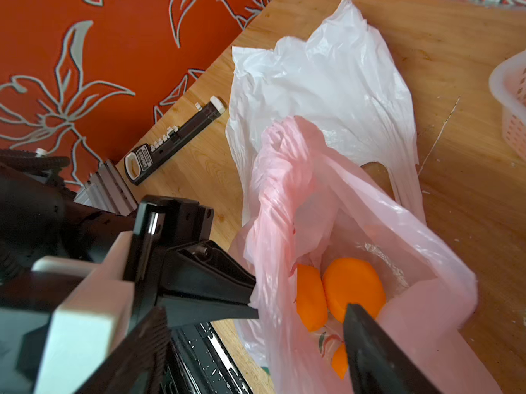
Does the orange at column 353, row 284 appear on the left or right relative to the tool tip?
Right.
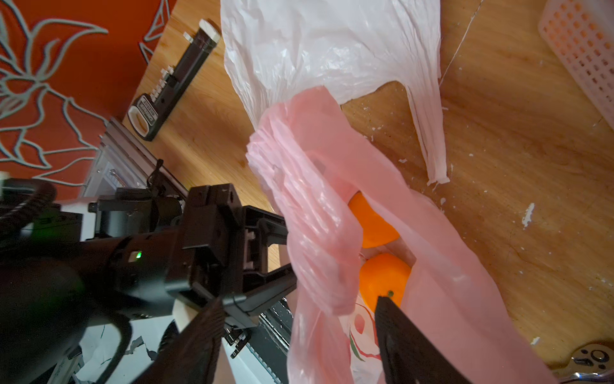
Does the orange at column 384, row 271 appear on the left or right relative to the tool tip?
Right.
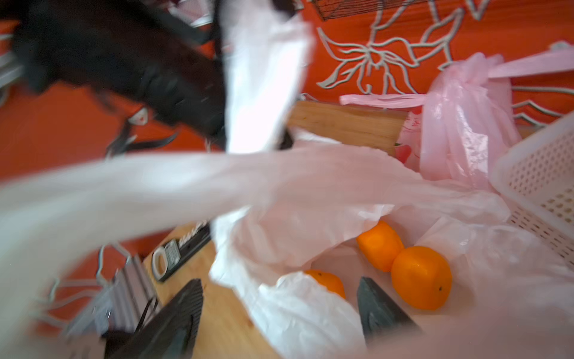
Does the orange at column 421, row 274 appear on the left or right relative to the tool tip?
Right.
